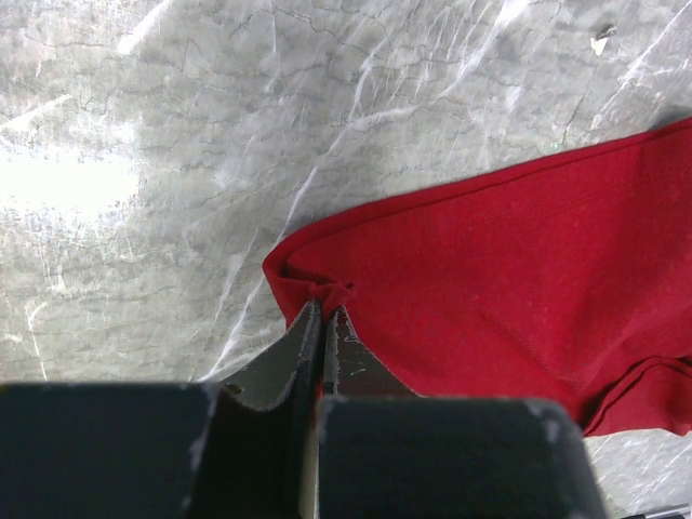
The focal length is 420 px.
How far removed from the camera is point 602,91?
7.92 inches

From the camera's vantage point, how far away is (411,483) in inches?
1.16

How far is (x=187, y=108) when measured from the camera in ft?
0.495

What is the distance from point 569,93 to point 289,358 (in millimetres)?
186

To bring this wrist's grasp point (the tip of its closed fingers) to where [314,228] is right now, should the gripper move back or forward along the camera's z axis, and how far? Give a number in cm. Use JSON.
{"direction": "forward", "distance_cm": 3.6}

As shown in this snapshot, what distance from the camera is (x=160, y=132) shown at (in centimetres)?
15.2

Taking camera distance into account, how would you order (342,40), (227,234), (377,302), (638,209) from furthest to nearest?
(638,209) > (377,302) > (227,234) > (342,40)

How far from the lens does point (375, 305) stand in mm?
206

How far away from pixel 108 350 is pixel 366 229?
0.126 meters

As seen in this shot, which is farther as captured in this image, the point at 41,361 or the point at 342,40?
the point at 41,361

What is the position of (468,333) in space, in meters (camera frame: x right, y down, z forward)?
(0.067, 0.039, 0.229)

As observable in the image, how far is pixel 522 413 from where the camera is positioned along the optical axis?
32 mm

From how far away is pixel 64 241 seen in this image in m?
0.159

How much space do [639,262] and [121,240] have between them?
0.860ft

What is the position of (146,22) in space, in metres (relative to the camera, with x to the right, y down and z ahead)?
(-0.064, -0.078, 0.136)

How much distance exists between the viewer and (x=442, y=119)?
0.183 meters

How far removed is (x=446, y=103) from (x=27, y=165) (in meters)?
0.160

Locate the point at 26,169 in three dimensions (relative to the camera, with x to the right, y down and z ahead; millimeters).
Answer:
(-110, -32, 144)

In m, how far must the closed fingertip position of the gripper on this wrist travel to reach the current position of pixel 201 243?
0.065

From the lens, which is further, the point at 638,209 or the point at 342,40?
the point at 638,209

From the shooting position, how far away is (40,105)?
137mm

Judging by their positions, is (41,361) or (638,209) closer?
(41,361)

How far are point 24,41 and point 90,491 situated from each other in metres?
0.153

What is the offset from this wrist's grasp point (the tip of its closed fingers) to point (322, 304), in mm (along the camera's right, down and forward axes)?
(-1, -3, -6)

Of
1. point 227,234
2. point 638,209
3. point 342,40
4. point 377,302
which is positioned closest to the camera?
point 342,40

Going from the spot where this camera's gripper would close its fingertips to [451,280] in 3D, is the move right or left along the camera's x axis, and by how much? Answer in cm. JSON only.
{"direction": "right", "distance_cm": 6.0}

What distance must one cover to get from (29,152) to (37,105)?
1.7cm
